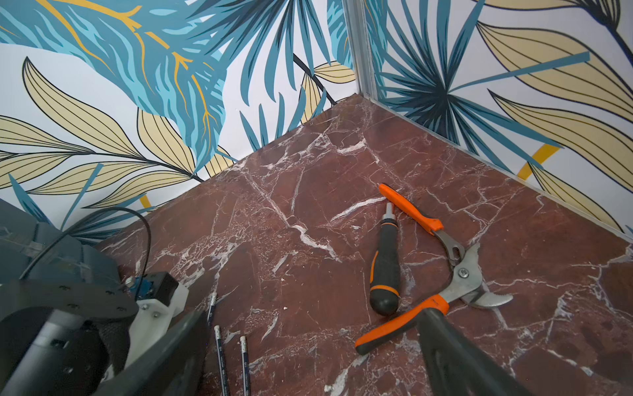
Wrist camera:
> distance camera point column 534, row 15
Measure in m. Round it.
Around 0.25 m.
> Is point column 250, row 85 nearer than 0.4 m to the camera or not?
Nope.
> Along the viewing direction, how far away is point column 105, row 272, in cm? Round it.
Around 43 cm.
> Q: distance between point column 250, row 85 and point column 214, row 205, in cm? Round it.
Around 29 cm.
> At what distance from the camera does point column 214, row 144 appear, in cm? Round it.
Around 59 cm.
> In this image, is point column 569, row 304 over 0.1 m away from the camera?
Yep.
